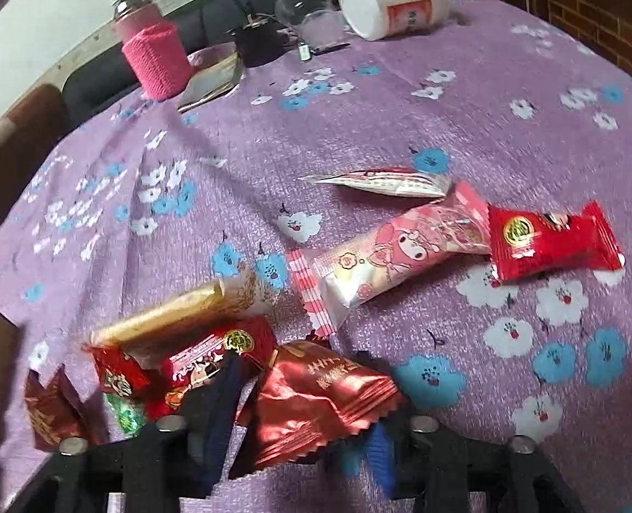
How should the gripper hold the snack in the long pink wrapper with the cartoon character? Grip it gently around the middle so the contents don't get crushed.
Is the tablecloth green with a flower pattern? No, it's purple.
is point 408,349 further away than 0.07 metres from cam
(yes/no) Yes.
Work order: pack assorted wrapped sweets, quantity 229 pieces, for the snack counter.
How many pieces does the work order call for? 229 pieces
Report the depth value at the dark red foil snack @ 316,403. (in m) Number only. 0.087
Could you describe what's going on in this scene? A black gripper is reaching over a table covered with a purple floral cloth, with a shiny wrapped treat at its jaws. Several other wrapped sweets and snacks are scattered across the cloth. Farther back are a few household items, including a pink container and a white tub lying on its side.
camera to the pink bar @ 398,249 distance pls
(in m) Number only. 0.129
